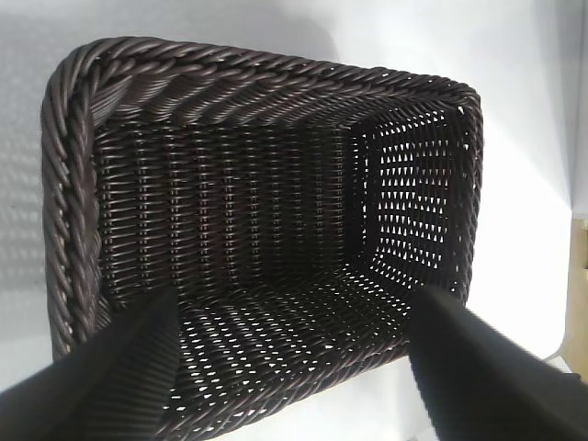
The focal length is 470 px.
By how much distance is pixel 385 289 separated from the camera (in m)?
0.366

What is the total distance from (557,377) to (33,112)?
0.272m

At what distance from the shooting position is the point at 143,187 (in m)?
0.289

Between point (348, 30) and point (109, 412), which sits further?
point (348, 30)

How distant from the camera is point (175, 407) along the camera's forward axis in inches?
8.85

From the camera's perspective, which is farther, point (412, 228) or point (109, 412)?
point (412, 228)

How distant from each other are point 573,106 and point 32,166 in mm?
627

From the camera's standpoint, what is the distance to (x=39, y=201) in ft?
0.878

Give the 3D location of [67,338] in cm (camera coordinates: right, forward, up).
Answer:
(-9.1, 18.8, -5.1)

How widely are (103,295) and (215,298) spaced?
72 millimetres

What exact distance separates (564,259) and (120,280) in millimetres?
609

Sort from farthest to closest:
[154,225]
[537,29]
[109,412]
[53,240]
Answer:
[537,29] > [154,225] > [53,240] > [109,412]

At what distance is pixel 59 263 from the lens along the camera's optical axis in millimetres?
185

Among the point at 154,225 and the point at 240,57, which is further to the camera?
the point at 154,225

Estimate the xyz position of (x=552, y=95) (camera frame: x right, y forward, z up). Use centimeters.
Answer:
(30.9, 58.5, 13.9)

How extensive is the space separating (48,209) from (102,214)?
96mm

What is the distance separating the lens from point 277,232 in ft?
1.152

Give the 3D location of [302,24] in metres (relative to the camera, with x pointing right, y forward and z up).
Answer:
(0.002, 0.356, 0.138)

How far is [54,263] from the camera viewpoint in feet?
0.605

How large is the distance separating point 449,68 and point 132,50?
355 mm

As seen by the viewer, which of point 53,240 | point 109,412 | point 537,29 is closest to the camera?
point 109,412

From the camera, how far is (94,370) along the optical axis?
0.251 feet

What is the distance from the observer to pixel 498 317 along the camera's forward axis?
58.1cm
